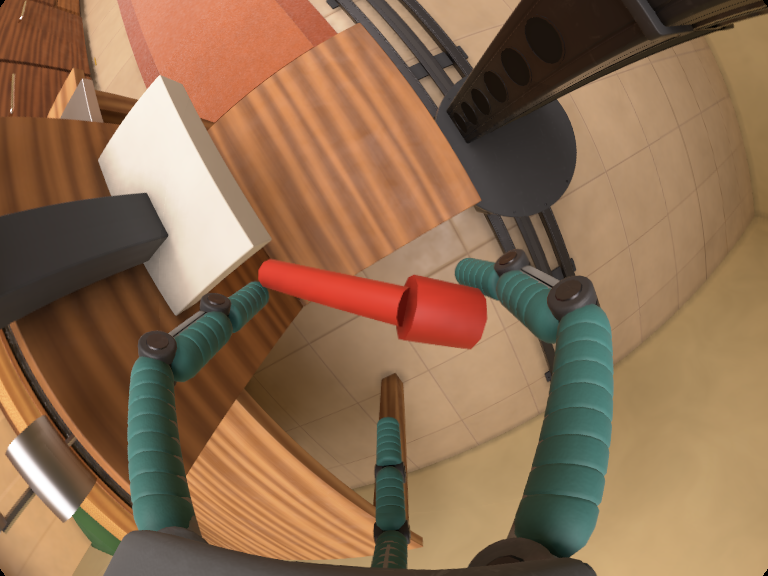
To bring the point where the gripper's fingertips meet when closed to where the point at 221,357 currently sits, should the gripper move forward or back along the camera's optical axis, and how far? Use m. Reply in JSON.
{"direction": "forward", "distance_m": 0.139}

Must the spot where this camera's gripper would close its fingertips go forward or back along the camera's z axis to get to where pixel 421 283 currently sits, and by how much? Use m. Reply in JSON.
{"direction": "back", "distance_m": 0.063}

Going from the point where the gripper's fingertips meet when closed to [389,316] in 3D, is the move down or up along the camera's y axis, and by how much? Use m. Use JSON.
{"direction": "up", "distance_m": 0.018}

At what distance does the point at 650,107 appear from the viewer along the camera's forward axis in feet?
2.410

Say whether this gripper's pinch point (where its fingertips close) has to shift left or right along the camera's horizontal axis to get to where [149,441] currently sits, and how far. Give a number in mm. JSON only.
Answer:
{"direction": "left", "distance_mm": 50}

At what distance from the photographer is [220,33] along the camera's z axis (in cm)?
70.9

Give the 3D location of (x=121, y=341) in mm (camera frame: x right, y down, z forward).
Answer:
(-244, 50, 184)

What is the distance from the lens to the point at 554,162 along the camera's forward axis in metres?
0.659

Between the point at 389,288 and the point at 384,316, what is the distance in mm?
11

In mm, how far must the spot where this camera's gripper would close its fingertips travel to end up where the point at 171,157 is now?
265

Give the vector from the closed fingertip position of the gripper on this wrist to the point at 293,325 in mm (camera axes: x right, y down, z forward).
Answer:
(-358, 123, 948)

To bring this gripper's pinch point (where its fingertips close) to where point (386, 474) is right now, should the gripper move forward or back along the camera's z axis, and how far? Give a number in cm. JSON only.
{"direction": "back", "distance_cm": 2.6}

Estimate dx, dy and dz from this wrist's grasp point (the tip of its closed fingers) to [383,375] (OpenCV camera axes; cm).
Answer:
(0.5, 34.1, 100.8)

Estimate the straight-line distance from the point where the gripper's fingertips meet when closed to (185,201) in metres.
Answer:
0.228

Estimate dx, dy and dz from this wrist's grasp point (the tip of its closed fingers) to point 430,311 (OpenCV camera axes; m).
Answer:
(0.023, -0.020, -0.067)

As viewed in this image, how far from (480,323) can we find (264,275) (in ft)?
0.344

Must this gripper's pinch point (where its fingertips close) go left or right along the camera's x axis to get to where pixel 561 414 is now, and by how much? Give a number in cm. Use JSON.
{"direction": "right", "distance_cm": 4.1}

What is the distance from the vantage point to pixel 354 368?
116.6 cm

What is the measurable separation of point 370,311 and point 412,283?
0.063ft

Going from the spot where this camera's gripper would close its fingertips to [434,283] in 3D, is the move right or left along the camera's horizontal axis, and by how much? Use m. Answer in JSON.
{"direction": "right", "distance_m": 0.026}
